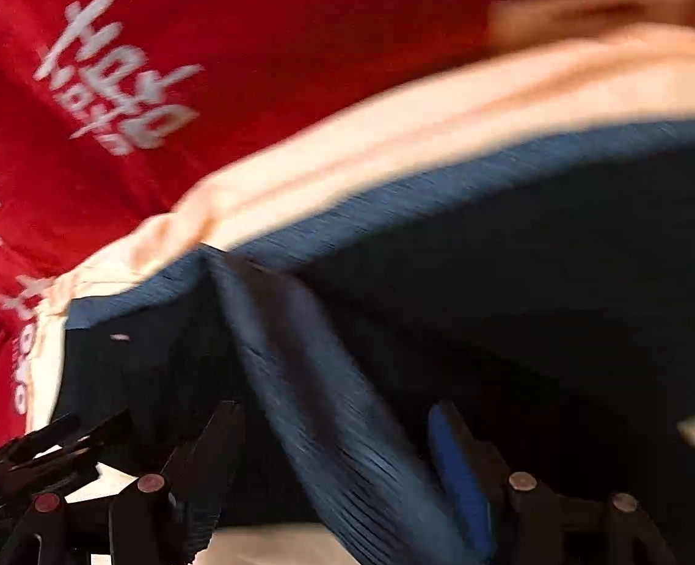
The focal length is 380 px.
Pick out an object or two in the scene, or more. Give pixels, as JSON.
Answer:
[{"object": "pants", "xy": [558, 287]}]

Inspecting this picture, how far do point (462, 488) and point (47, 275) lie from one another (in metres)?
0.623

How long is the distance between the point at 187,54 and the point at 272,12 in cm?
6.9

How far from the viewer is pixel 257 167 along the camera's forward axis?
29.0 centimetres

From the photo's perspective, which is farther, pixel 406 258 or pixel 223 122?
pixel 223 122

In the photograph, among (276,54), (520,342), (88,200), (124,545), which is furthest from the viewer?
(88,200)

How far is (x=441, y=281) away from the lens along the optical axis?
0.181 m

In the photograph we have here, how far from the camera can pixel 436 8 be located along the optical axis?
0.186 meters

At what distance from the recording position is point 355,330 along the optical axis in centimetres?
19.0

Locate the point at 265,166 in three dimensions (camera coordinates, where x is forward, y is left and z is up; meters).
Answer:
(0.285, 0.064, 0.093)

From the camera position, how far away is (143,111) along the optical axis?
0.253m

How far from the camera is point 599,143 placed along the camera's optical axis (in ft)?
0.517

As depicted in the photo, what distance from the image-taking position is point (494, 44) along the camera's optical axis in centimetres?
20.8

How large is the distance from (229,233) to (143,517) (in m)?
0.255

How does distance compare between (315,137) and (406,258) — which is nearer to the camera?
(406,258)

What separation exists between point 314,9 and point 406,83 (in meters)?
0.086

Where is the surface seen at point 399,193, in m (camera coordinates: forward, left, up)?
(0.200, -0.028, 0.048)

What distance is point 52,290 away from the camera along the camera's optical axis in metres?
0.479
